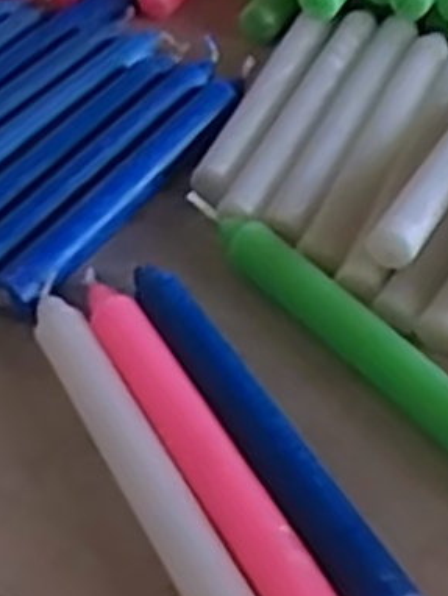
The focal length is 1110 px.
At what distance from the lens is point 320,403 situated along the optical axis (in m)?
0.463

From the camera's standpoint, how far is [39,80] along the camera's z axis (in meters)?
0.613

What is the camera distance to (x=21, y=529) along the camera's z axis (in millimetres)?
434

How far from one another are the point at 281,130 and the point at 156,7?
16.0 centimetres

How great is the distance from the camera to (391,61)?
0.613 metres

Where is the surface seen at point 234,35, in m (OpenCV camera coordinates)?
(0.007, -0.149, 0.646)

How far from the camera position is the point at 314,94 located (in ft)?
1.943

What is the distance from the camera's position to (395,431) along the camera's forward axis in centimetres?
45.3

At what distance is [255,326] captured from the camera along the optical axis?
19.65 inches

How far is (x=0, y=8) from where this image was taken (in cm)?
67.4

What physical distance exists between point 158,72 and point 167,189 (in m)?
0.093

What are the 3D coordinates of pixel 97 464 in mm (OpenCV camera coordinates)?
(-51, 68, 451)

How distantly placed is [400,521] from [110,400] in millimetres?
124

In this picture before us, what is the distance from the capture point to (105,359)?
46.1cm

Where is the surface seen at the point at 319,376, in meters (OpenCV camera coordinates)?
(0.041, 0.034, 0.475)

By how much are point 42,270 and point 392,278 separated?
0.156 m

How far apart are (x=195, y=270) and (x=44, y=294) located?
7.2cm

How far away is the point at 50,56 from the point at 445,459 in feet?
1.080
